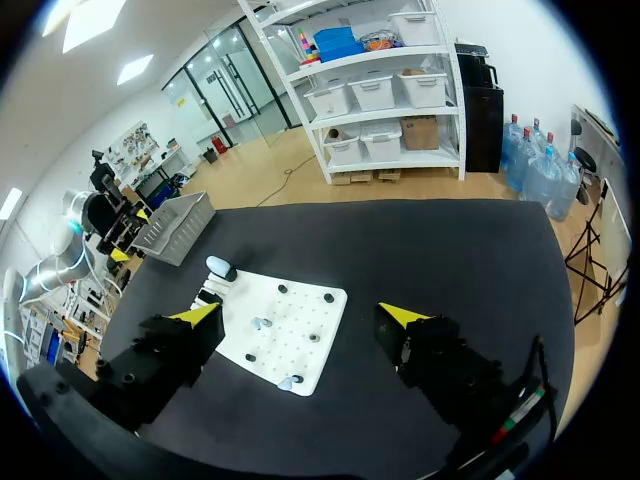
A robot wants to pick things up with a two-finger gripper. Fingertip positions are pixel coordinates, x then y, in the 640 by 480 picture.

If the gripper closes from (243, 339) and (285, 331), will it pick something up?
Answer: No

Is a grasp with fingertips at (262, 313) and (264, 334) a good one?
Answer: Yes

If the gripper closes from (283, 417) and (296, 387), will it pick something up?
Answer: No

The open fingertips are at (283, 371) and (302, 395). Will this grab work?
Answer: Yes

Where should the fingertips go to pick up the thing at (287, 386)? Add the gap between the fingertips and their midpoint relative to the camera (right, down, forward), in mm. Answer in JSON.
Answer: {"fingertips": [[284, 372], [301, 392]], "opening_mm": 37, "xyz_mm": [-18, 187, 217]}

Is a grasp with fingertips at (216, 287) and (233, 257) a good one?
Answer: Yes

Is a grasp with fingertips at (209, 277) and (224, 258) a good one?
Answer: Yes

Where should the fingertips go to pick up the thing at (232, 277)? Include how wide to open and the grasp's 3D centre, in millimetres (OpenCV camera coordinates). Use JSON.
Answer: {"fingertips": [[218, 282], [229, 261]], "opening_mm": 49, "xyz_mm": [-158, 72, 375]}

